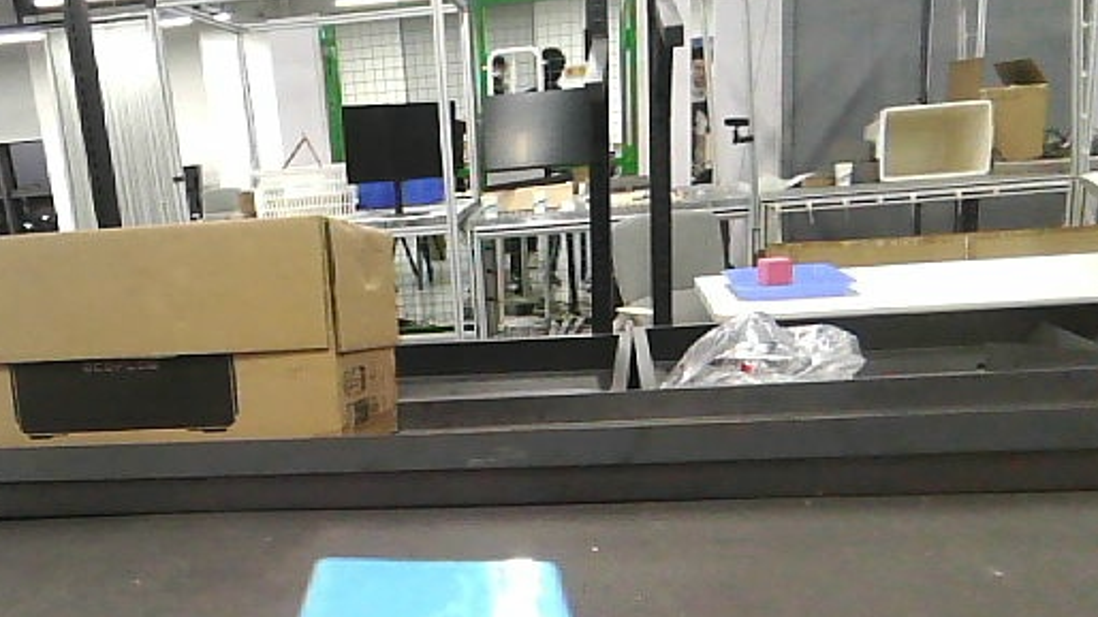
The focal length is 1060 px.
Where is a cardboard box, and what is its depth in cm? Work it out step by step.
Position in the image: (204, 329)
Edge pixels: (144, 229), (154, 440)
Size in the image = sqrt((154 - 144)^2 + (440 - 229)^2) = 211 px
Physical size: about 20.8 cm
Distance = focal length * physical size / size in the image = 1060 * 20.8 / 211 = 104.5 cm
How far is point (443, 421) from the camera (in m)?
1.258
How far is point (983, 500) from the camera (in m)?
0.907
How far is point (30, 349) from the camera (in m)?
1.067
